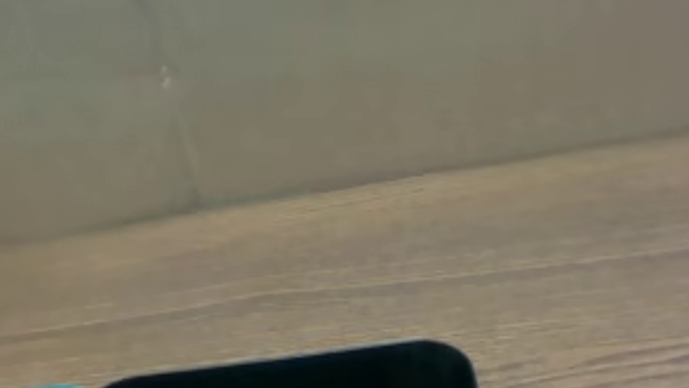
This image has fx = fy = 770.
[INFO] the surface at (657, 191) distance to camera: 0.54 m.
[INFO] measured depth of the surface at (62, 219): 0.66 m.
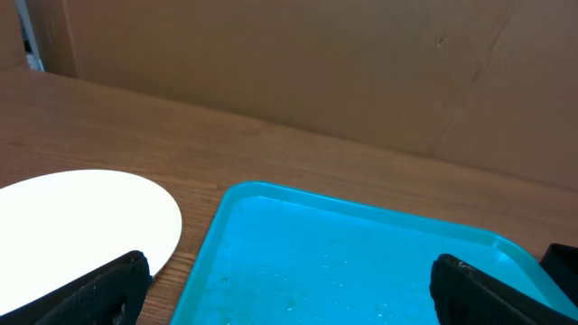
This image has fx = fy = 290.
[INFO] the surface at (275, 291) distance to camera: 0.27 m.
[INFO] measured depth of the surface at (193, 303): 0.24 m.
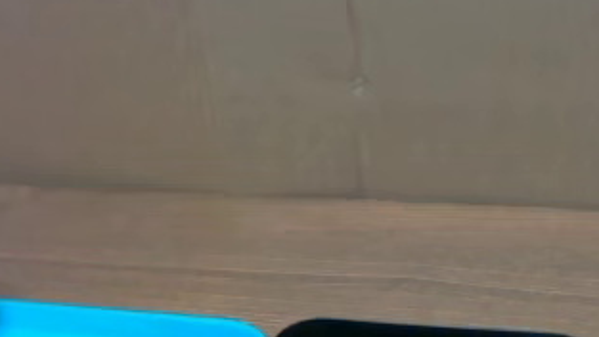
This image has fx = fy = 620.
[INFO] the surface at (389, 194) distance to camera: 0.64 m.
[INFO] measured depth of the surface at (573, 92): 0.54 m.
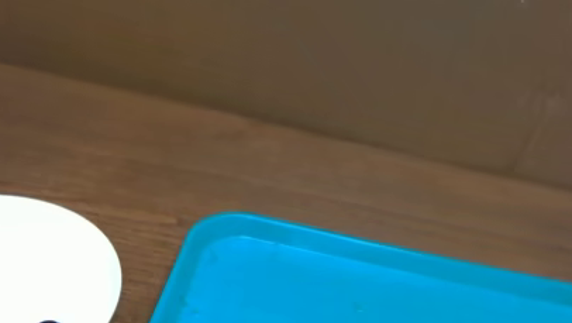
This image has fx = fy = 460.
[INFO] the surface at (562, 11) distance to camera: 0.54 m.
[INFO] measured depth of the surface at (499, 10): 0.54 m.
